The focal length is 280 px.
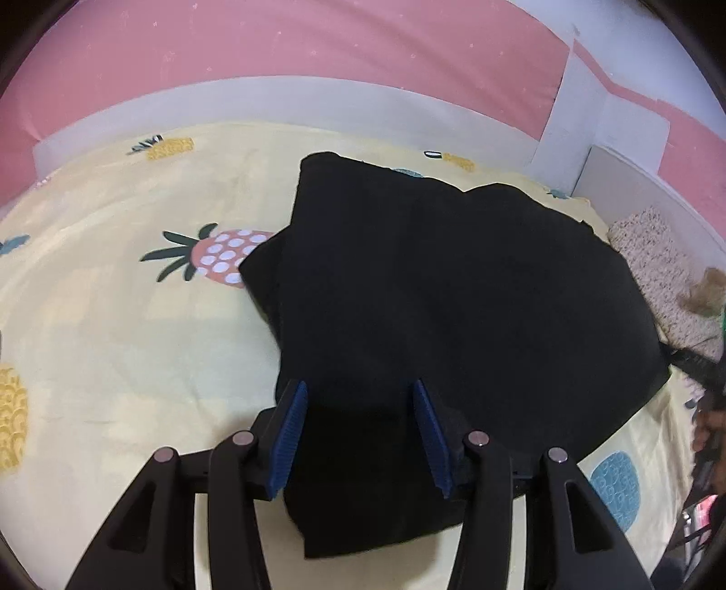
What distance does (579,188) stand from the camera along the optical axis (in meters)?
0.82

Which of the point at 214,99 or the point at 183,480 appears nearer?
the point at 183,480

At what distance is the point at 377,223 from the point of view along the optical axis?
19.7 centimetres

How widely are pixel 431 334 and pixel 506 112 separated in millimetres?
898

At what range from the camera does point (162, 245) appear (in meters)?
0.24

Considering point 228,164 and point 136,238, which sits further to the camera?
point 228,164

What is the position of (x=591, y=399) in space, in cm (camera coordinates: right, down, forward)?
(16.4, 6.1, 14.0)

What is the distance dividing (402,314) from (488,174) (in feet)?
2.48

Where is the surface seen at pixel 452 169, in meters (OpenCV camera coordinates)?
(0.234, -0.361, 0.610)

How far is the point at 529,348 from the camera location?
6.21 inches

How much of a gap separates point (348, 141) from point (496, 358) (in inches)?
23.73

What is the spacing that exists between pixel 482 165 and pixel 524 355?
792mm

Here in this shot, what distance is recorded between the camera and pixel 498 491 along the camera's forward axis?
0.05m

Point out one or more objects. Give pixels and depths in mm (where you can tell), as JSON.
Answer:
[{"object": "black garment", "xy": [431, 282], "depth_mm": 173}, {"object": "speckled pillow", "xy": [649, 253]}, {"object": "pink wall", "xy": [272, 46]}]

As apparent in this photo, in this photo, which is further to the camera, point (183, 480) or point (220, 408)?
point (220, 408)

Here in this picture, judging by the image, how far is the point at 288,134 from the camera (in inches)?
20.72

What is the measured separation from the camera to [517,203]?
0.869ft

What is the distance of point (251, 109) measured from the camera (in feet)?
1.67
